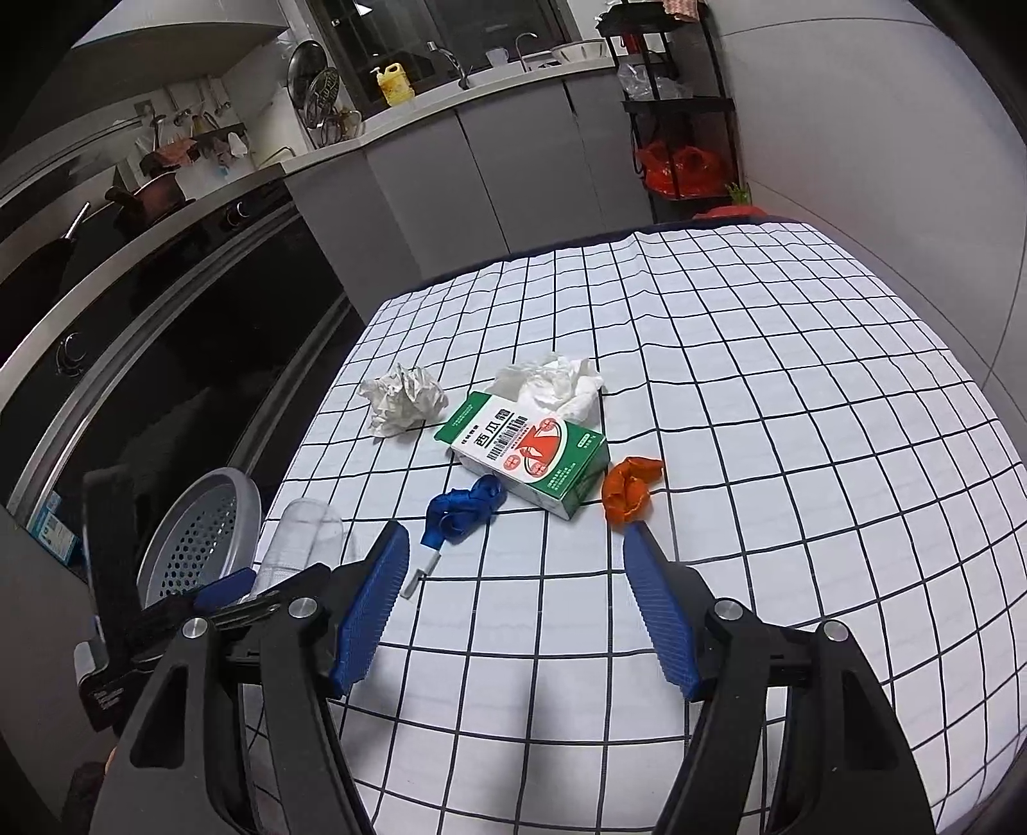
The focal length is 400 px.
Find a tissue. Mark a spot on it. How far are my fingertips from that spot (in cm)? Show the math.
Where the fingertips would meet: pixel (518, 547), depth: about 12.9 cm
Tissue: pixel (408, 395), depth: about 31.9 cm
Ahead = object depth - fingertip depth = 31.9 - 12.9 = 19.0 cm
Right of the fingertips: about -9.0 cm
Down from the fingertips: about -7.2 cm
Straight-line distance = sqrt(ahead^2 + right^2 + down^2) = sqrt(19.0^2 + (-9.0)^2 + (-7.2)^2) = 22.2 cm
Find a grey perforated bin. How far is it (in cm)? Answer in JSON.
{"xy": [208, 534], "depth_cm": 42.0}
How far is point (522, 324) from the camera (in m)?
0.408
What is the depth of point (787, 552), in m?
0.173
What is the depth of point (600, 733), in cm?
14.7
